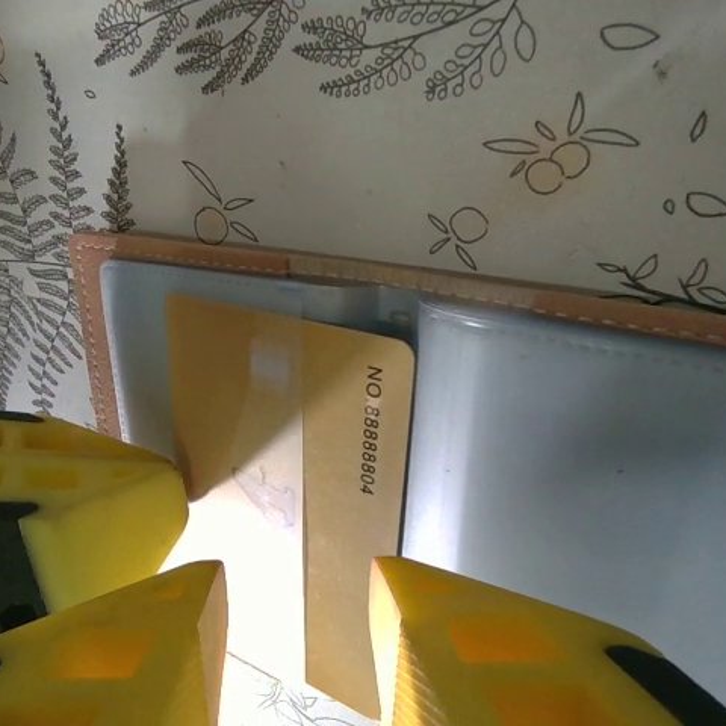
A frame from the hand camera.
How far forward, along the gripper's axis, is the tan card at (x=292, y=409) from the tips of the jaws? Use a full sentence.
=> In the pointing direction, the distance still to close between the jaws and the tan card at (x=292, y=409) is 2.9 cm.
